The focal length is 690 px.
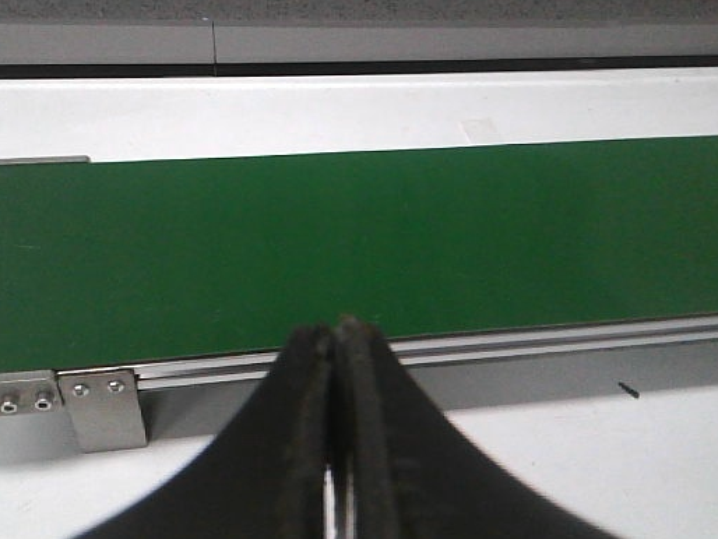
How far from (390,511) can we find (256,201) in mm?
358

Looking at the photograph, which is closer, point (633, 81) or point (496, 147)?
point (496, 147)

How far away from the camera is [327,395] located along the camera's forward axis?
9.2 centimetres

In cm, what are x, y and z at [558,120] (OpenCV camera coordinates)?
(18.0, -13.5, 62.3)

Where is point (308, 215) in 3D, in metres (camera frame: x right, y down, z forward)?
(-0.030, -0.032, 0.405)

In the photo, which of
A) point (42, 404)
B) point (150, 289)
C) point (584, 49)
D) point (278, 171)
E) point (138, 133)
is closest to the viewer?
point (42, 404)

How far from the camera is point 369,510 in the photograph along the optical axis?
0.07m

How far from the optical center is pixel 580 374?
0.44m

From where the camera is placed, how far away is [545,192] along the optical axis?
44.1 centimetres

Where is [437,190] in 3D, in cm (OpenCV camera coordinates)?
(5.0, -5.0, 43.3)

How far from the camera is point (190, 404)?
393 mm

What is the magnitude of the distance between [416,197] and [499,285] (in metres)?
0.08

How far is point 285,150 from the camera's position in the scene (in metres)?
0.56

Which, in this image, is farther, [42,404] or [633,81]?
[633,81]

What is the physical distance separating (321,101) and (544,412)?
33.2 centimetres

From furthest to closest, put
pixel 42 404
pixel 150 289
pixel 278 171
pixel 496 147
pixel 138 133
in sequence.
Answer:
pixel 138 133 → pixel 496 147 → pixel 278 171 → pixel 150 289 → pixel 42 404

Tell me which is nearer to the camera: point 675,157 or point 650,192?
point 650,192

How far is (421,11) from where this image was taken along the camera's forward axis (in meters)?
0.59

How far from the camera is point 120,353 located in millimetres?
326

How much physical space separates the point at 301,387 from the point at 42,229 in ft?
1.09

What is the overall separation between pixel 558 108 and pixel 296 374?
600 mm

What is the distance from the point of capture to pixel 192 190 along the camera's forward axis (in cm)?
41.0

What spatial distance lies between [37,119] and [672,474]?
51.1 cm
